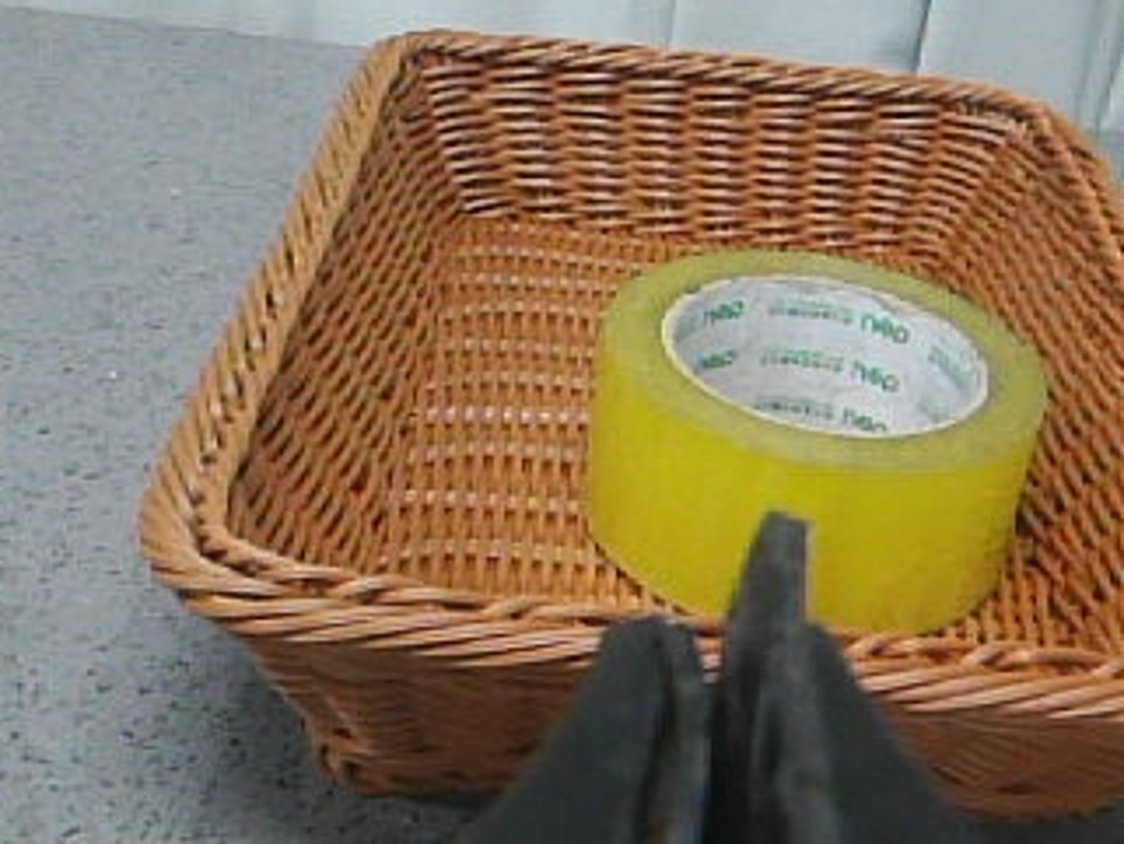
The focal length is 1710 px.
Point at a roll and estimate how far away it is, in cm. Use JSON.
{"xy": [838, 393], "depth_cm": 46.2}
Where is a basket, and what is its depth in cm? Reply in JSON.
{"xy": [362, 502], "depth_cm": 42.1}
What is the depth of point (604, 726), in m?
0.102
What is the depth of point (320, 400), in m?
0.412
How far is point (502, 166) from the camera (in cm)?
59.5
